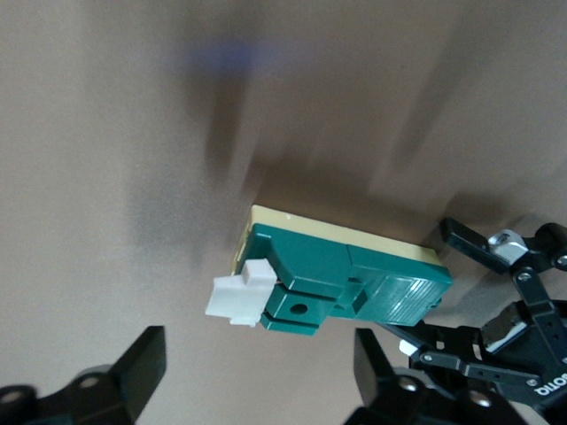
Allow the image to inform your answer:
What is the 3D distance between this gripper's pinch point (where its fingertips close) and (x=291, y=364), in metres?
0.129

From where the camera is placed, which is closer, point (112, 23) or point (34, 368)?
point (112, 23)

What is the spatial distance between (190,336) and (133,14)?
7.88 inches

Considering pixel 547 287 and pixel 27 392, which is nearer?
pixel 27 392

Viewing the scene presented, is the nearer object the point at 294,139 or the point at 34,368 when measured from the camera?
the point at 294,139

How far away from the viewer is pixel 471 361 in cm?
20.5

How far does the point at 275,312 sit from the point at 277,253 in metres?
0.029

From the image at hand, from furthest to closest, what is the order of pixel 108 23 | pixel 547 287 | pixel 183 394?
pixel 183 394
pixel 547 287
pixel 108 23

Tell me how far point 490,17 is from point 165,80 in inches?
5.31

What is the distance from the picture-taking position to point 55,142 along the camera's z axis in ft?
0.502

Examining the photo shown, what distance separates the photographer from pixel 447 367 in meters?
0.213

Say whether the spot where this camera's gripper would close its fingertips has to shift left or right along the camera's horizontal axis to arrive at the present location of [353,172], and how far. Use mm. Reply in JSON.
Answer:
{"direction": "right", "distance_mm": 46}

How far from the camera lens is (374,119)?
159mm

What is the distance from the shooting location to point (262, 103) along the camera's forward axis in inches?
5.93

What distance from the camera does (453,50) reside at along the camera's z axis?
0.144 meters

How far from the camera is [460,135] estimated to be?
0.549 feet

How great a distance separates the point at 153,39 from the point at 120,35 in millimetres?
12

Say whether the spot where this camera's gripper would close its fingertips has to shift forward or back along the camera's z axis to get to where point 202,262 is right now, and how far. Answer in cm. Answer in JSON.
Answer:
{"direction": "forward", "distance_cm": 3.9}

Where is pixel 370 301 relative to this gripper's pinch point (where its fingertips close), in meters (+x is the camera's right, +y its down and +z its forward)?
(0.057, -0.012, 0.023)

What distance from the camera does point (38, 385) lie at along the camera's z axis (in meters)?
0.264

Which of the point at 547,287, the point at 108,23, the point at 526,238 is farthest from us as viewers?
the point at 547,287

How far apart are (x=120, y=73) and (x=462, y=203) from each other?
0.601 feet

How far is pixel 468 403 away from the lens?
9.6 cm

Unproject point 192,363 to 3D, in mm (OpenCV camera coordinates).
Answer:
(-72, 116, 265)

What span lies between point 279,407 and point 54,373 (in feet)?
0.624

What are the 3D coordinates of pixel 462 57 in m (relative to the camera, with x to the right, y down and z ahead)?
(0.076, -0.067, 0.145)

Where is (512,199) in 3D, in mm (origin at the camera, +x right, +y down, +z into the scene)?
(130, -8, 194)
